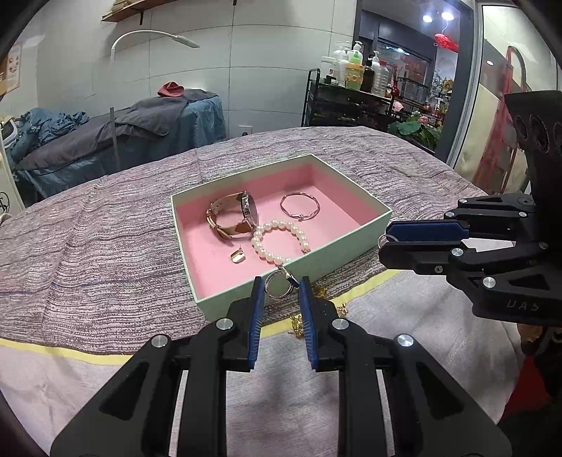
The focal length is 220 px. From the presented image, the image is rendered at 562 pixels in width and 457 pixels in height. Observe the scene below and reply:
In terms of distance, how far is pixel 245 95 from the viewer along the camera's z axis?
1.179 meters

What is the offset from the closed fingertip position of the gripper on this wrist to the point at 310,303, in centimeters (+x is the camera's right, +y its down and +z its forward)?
(1.4, 0.1, -3.4)

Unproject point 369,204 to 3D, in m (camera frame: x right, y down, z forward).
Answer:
(0.099, -0.026, 0.227)

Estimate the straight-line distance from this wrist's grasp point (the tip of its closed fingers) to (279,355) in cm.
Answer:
6.9

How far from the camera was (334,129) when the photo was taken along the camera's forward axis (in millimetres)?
502

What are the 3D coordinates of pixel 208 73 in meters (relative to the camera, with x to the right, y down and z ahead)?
(-0.456, -0.977, 1.064)

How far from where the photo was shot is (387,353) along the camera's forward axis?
0.064 m

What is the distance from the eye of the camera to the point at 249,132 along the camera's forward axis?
134.6 centimetres

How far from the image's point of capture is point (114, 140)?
0.542m

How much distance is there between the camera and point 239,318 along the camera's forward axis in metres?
0.087

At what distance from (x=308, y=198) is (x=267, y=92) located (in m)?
1.191

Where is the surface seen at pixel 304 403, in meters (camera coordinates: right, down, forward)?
(0.017, 0.127, 0.118)

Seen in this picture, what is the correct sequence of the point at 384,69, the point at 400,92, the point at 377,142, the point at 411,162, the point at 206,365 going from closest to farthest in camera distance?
the point at 206,365 < the point at 411,162 < the point at 377,142 < the point at 384,69 < the point at 400,92

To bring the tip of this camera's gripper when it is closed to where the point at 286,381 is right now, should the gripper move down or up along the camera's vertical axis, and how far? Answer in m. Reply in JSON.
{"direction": "down", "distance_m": 0.081}

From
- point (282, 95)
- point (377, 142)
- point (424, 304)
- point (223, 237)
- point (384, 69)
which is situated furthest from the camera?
point (282, 95)

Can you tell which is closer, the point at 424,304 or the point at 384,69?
the point at 424,304

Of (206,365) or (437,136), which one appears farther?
(437,136)

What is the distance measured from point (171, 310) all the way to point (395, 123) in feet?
8.518

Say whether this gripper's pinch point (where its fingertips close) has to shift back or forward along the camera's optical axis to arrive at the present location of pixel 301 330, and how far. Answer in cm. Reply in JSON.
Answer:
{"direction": "forward", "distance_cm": 3.3}

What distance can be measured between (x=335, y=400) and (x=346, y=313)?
78mm

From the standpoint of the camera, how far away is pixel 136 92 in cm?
107.3

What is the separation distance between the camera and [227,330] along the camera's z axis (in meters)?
0.076

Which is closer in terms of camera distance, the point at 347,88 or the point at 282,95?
the point at 347,88

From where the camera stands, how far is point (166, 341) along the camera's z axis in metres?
0.065

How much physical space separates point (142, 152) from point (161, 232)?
654 millimetres

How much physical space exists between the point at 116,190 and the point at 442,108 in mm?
5021

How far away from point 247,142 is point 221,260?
0.311 m
